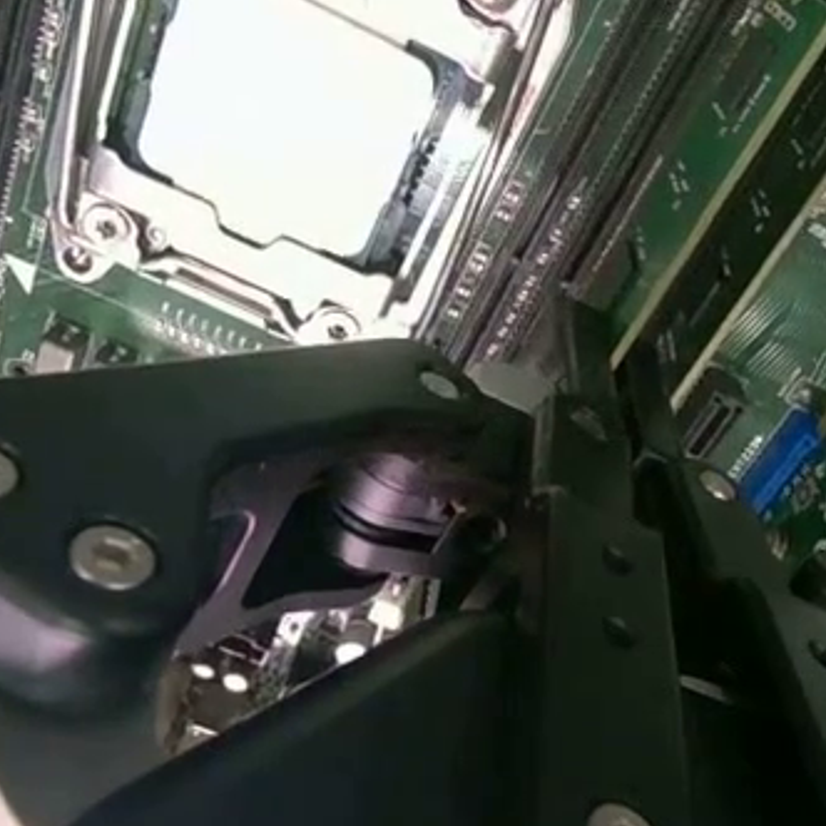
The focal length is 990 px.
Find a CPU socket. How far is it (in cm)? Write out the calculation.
Position in the image: (314, 58)
Opposite edges: (85, 40), (518, 133)
Span in pixels = sqrt((518 - 85)**2 + (133 - 40)**2) = 443 px
Real span ~ 7.5 cm
Distance = focal length * real span / span in pixels = 990 * 7.5 / 443 = 16.8 cm
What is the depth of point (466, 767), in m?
0.074
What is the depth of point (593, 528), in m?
0.100
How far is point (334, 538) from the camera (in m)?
0.111
